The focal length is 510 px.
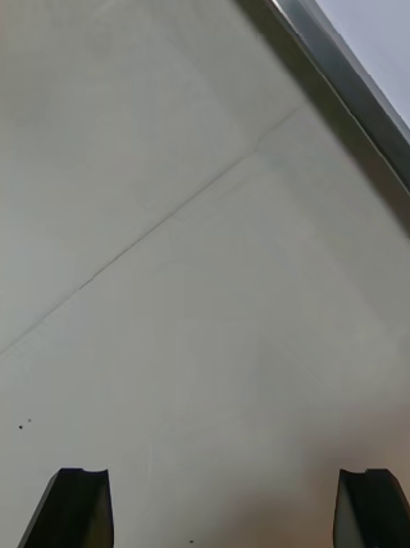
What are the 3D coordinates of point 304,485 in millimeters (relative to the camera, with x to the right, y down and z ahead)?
(51, 107, 262)

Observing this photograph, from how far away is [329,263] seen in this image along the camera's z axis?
245 mm

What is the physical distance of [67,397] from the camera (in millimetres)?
268

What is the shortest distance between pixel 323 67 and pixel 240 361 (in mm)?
147

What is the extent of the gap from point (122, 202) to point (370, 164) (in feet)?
0.399

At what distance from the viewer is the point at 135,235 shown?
0.250 meters

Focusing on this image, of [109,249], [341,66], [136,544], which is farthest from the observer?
[136,544]

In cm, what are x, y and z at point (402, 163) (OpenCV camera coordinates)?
(9.2, -5.1, 22.9)

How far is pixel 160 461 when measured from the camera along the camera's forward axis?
27.0 cm

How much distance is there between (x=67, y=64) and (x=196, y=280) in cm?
12.1

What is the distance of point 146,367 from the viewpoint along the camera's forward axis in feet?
0.858

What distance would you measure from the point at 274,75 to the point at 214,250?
0.089 metres

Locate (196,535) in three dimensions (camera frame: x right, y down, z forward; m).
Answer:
(-0.004, 0.137, 0.275)

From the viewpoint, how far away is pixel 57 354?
26.5 cm

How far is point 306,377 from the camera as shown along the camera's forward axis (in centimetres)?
25.6

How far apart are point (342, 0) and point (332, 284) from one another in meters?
0.134

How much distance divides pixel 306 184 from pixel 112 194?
0.095 m

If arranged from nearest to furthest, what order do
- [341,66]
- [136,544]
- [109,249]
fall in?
[341,66]
[109,249]
[136,544]

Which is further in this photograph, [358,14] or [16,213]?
[16,213]

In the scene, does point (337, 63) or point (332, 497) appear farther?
point (332, 497)

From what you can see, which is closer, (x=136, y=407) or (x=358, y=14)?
(x=358, y=14)

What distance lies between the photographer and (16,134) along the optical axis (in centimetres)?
24.6

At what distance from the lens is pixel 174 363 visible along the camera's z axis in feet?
0.853
